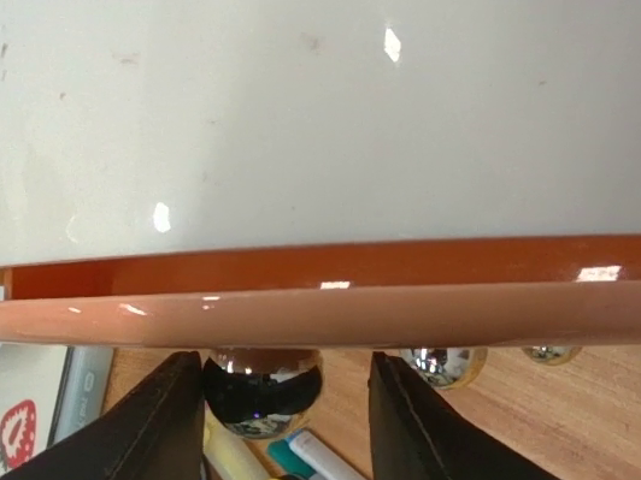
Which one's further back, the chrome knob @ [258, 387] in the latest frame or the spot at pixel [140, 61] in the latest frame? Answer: the chrome knob @ [258, 387] in the latest frame
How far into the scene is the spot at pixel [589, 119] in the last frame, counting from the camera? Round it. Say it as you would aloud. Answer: three inches
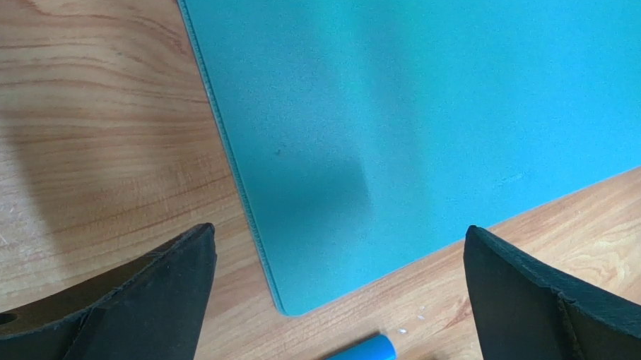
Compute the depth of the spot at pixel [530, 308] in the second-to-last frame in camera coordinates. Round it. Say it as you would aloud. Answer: three inches
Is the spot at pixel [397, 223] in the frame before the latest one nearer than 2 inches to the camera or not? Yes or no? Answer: no
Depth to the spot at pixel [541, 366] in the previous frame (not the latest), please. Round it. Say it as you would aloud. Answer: thirteen inches
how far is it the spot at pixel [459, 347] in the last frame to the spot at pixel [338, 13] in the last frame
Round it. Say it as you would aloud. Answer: seven inches
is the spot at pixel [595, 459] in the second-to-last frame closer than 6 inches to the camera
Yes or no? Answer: no
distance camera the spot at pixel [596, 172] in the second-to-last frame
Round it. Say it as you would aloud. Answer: three inches
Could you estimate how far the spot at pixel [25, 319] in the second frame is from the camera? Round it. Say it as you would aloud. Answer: three inches
